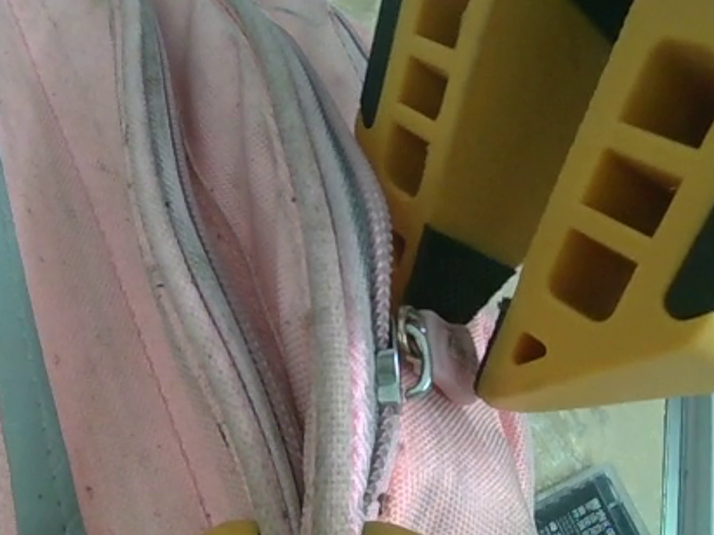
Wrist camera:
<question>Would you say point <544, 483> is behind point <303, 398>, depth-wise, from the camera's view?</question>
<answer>Yes</answer>
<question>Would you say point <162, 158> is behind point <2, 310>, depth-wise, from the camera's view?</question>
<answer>No</answer>
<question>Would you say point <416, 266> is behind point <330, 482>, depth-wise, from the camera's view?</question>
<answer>Yes</answer>
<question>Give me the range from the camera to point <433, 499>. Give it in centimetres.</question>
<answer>10.6 cm</answer>
